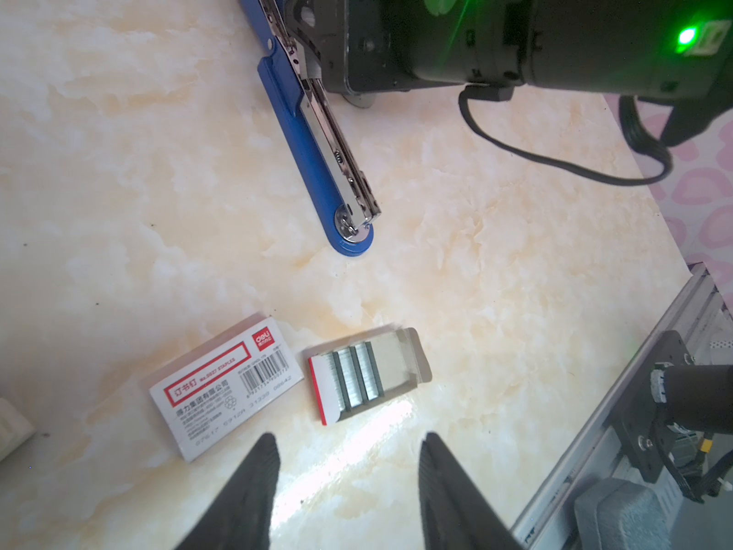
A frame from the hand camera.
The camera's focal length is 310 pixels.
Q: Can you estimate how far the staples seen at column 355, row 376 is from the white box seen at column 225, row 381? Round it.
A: The segment joining the white box seen at column 225, row 381 and the staples seen at column 355, row 376 has a length of 3 in.
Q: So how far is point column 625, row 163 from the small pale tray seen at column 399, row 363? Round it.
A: The estimated distance from the small pale tray seen at column 399, row 363 to point column 625, row 163 is 21 in.
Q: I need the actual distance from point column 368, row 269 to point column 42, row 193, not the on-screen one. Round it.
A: The estimated distance from point column 42, row 193 to point column 368, row 269 is 8 in.
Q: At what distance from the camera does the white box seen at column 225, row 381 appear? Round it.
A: As far as I can tell, the white box seen at column 225, row 381 is 6 in from the camera.
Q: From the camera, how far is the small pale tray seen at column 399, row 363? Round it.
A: From the viewpoint of this photo, the small pale tray seen at column 399, row 363 is 9 in away.
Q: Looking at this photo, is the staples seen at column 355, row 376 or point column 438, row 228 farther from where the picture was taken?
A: Of the staples seen at column 355, row 376 and point column 438, row 228, the one sitting further away is point column 438, row 228.
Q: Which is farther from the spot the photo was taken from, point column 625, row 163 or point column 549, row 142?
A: Between point column 549, row 142 and point column 625, row 163, the one that lies farther from the camera is point column 625, row 163.
